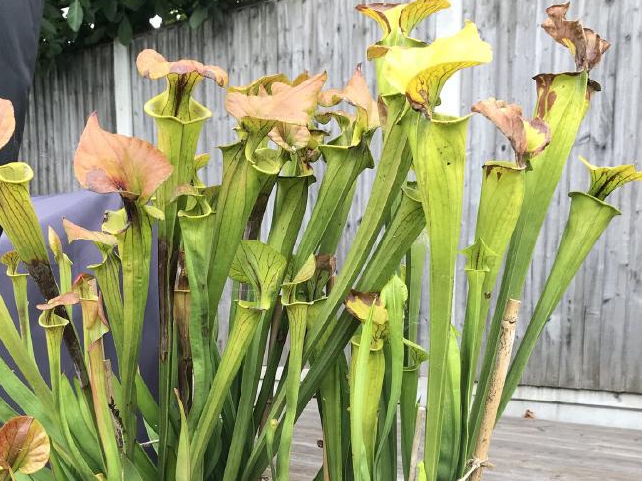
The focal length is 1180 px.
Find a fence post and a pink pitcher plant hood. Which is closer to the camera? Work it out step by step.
Fence post: pixel (451, 14), depth ≈ 463.6 cm
Pink pitcher plant hood: pixel (118, 164), depth ≈ 101.8 cm
Comparison: 101.8 < 463.6
Closer to the camera: pink pitcher plant hood
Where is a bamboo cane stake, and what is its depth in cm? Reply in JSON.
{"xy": [482, 447], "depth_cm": 122.2}
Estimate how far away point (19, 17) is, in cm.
151.1
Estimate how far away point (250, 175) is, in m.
1.148
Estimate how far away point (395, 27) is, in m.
1.150
